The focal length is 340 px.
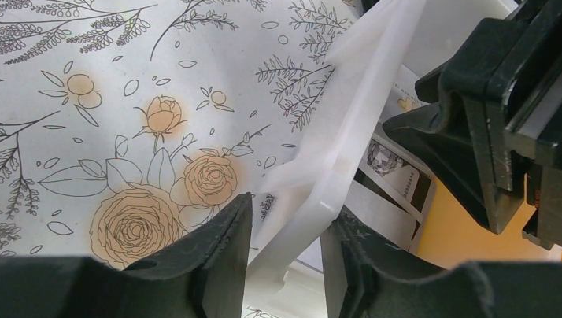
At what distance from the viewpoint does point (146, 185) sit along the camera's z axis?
16.2cm

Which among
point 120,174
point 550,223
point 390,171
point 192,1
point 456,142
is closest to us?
point 550,223

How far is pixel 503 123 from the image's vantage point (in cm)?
8.0

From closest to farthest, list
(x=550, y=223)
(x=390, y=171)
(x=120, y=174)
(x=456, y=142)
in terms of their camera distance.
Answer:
(x=550, y=223) < (x=456, y=142) < (x=120, y=174) < (x=390, y=171)

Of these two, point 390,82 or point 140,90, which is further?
point 140,90

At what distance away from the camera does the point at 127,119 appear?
16.4 centimetres

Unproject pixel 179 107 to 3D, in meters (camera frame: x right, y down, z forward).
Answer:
(-0.051, -0.026, 0.173)

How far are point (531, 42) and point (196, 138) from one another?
0.467ft

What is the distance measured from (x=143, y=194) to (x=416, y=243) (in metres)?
0.161

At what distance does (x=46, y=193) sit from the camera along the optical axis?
0.147 metres

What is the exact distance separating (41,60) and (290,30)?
0.129m

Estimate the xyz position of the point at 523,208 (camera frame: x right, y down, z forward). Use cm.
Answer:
(11.6, 2.4, 15.6)

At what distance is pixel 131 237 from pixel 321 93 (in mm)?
130

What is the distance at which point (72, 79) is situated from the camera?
0.157 metres

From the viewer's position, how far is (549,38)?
73mm

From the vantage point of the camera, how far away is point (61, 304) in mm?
32

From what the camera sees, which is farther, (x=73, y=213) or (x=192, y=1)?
(x=192, y=1)

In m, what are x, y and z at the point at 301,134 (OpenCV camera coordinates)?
(0.012, -0.014, 0.197)

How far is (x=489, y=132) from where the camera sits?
0.086 metres

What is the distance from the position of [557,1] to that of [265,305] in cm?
15.6

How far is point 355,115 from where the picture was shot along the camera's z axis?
0.118 m

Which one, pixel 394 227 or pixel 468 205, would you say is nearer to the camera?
pixel 468 205

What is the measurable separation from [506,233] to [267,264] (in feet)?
0.400
